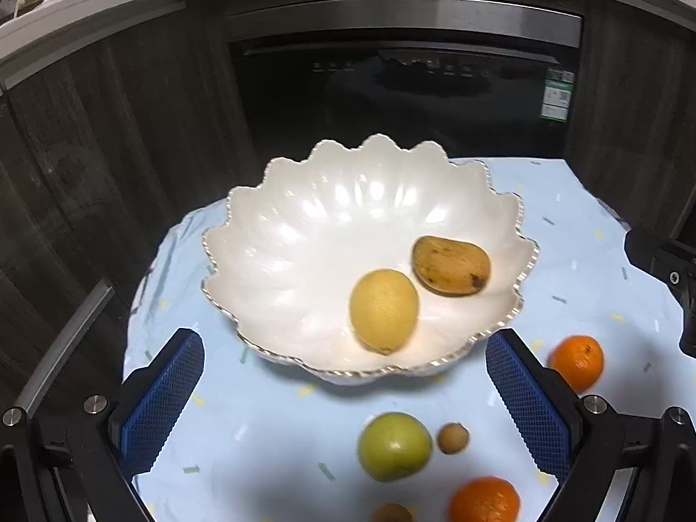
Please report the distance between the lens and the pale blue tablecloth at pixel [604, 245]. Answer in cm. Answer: About 31 centimetres
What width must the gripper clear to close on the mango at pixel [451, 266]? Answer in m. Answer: About 0.05 metres
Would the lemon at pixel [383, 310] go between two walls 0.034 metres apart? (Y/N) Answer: N
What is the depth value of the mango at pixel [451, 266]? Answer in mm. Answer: About 279 millimetres
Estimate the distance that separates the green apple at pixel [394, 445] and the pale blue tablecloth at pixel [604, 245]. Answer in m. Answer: About 0.31 metres
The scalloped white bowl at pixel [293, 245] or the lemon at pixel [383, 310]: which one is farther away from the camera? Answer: The scalloped white bowl
